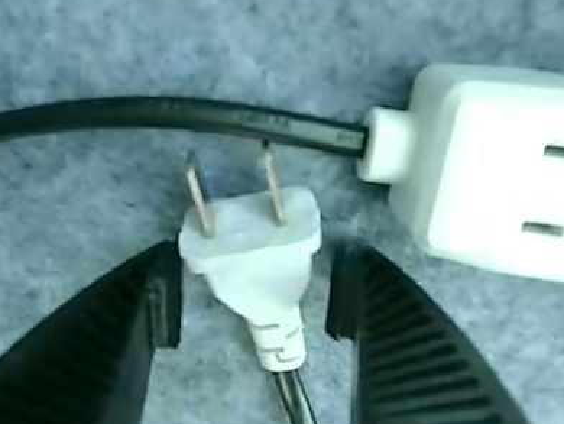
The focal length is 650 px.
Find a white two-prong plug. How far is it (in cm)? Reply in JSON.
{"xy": [248, 246], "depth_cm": 10.6}
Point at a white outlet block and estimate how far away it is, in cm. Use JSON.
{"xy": [544, 178], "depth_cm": 9.4}
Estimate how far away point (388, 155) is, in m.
0.10
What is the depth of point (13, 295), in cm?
13.0
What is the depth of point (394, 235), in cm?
12.3
